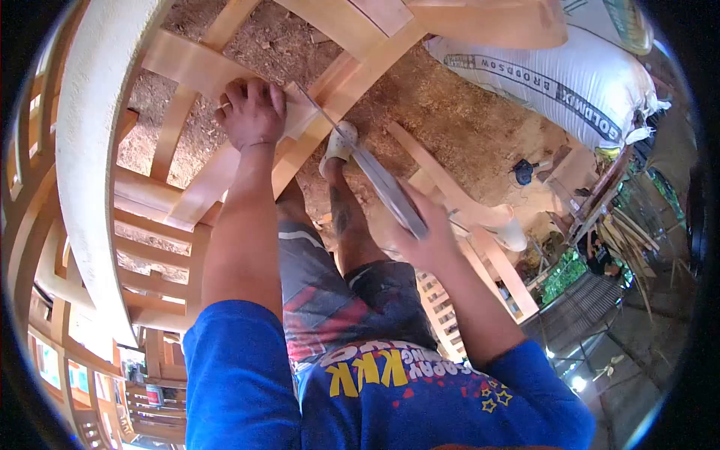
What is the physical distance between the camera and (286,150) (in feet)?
1.450

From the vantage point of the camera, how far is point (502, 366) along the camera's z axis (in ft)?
0.903

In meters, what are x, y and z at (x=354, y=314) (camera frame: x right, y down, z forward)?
(-0.007, 0.197, 0.443)

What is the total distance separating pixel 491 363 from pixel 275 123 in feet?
1.771

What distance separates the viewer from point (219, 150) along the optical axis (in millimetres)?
384

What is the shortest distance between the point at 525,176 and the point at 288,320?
191.4 cm

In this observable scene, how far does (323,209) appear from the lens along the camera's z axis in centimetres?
117.9

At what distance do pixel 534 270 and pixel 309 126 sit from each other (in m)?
6.083

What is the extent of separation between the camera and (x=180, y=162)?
684 millimetres

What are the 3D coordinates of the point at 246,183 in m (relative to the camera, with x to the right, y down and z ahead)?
(-0.143, -0.044, 0.270)

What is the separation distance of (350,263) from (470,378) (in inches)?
18.88

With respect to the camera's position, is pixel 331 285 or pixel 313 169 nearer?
pixel 331 285

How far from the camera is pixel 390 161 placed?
1.126 metres

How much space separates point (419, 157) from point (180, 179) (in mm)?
955

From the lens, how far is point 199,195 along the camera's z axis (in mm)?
416

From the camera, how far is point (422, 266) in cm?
29.9

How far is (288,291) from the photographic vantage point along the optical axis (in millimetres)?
421

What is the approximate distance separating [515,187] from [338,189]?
183.9 cm

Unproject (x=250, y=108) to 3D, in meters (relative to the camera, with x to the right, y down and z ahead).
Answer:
(-0.169, -0.173, 0.307)

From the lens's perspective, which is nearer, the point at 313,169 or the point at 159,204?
the point at 159,204
